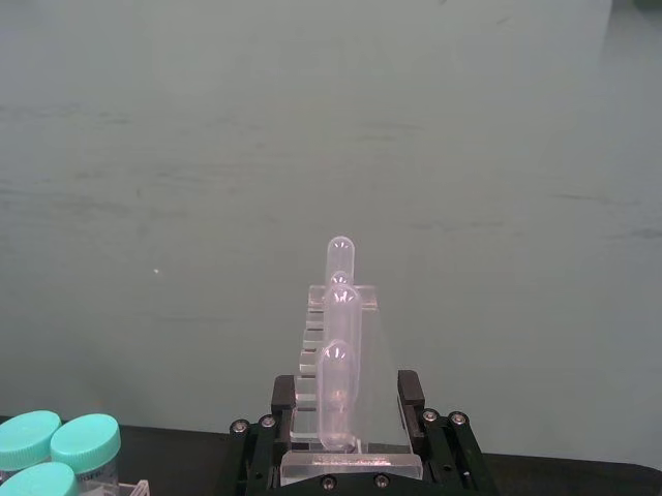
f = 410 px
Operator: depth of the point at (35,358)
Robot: 72.6 cm
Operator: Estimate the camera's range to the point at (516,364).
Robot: 67.5 cm
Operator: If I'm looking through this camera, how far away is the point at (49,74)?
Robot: 57.3 cm
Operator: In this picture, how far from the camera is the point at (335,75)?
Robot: 54.7 cm
